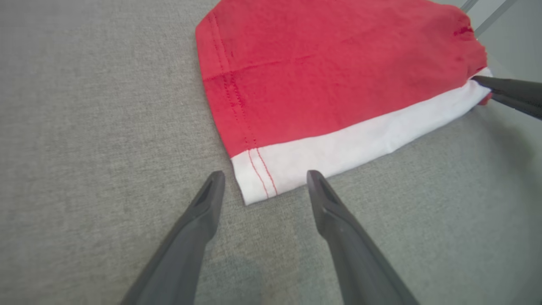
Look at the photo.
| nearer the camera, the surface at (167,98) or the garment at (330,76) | surface at (167,98) |
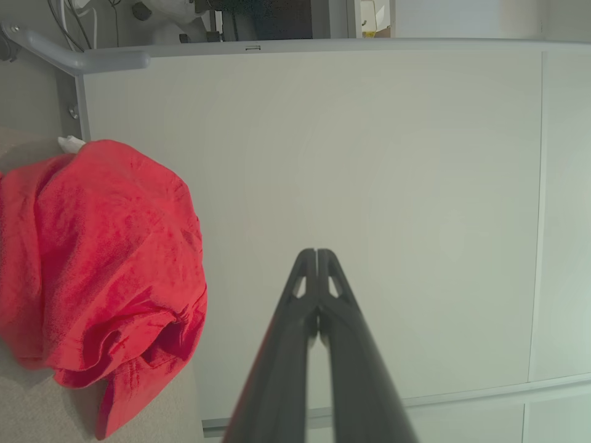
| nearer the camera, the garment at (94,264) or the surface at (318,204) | garment at (94,264) |
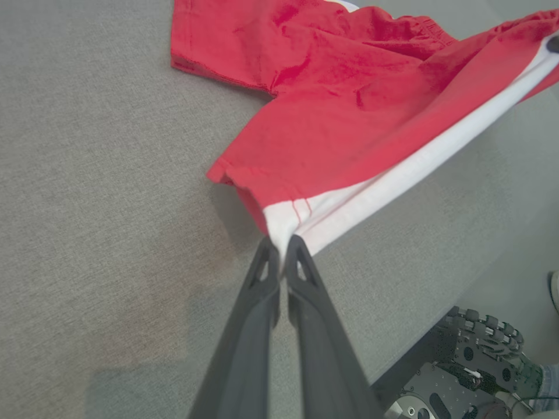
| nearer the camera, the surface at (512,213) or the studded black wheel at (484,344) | surface at (512,213) |
